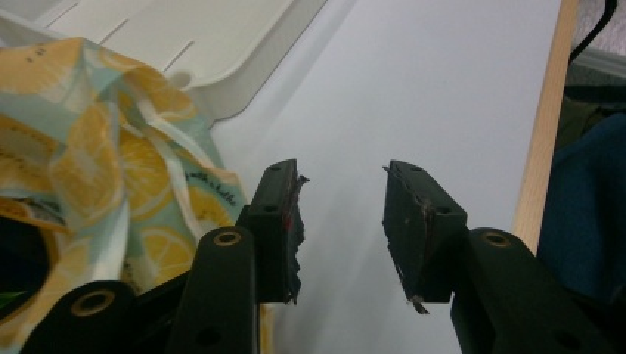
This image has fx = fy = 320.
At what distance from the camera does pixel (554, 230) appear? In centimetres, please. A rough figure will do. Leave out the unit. 20
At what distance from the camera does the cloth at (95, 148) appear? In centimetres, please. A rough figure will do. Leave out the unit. 11
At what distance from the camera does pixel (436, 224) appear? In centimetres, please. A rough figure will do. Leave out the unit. 7
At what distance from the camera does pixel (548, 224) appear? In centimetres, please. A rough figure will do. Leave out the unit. 21
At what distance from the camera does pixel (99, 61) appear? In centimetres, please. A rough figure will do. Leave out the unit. 12
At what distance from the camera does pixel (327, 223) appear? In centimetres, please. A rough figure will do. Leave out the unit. 17
